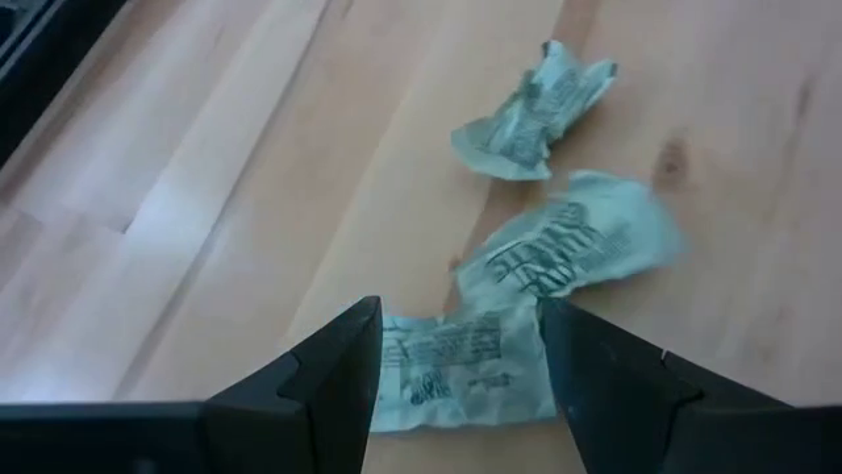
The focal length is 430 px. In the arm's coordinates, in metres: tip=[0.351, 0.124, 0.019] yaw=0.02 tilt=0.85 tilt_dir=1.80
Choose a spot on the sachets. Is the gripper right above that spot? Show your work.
Sachets: at (459, 369)
Going straight down, the gripper lands at: (464, 315)
Error right in the picture ≈ -0.002 m
Error up in the picture ≈ -0.013 m
Picture right, in the arm's axes = (cos(yaw), sin(yaw)) = (cos(0.02), sin(0.02)) = (1.000, 0.020)
Picture up, in the arm's axes = (-sin(yaw), cos(yaw)) = (-0.020, 1.000)
Move = error right * picture right + error up * picture up = -0.002 * (1.000, 0.020) + (-0.013) * (-0.020, 1.000) = (-0.002, -0.013) m
Goal = tip + move = (0.351, 0.124) + (-0.002, -0.013) = (0.349, 0.111) m
Distance to move = sqrt((-0.002)^2 + (-0.013)^2) = 0.013 m
Lined up (within 0.02 m)? 0.013 < 0.02, so yes
